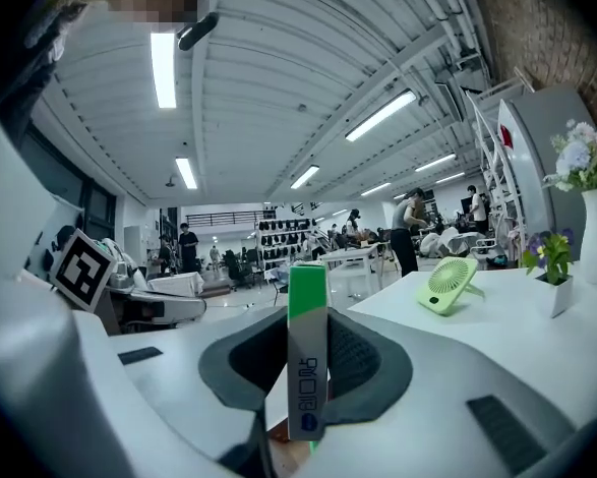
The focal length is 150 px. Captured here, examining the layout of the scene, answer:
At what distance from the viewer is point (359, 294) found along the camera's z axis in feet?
7.471

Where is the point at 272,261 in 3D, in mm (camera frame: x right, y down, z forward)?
(-766, 662, 4428)

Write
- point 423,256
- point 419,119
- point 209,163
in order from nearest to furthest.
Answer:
point 419,119, point 209,163, point 423,256

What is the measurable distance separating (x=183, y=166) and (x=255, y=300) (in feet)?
9.024

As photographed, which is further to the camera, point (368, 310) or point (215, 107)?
point (215, 107)

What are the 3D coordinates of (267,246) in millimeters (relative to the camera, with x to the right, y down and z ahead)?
(-880, 221, 4423)

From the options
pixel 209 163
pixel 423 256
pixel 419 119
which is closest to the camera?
pixel 419 119

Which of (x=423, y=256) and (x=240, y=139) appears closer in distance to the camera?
(x=240, y=139)

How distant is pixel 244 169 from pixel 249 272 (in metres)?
2.671

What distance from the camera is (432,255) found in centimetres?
312.3

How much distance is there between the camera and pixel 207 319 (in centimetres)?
214.3

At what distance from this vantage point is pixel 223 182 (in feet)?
12.236

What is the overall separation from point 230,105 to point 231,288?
163.43 inches

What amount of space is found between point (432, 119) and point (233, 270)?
5.774 m

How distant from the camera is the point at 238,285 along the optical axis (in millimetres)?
4282

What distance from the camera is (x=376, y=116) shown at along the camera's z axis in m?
1.588

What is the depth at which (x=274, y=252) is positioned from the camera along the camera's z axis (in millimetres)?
4481

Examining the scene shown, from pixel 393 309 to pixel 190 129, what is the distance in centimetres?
300.5

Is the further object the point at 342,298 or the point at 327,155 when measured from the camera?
the point at 327,155

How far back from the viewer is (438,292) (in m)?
0.277

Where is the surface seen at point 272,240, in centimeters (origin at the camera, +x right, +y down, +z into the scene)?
(-77.4, 4.6, 449.7)

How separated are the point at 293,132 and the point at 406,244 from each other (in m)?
2.488

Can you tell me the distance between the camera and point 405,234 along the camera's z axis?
64.10 inches
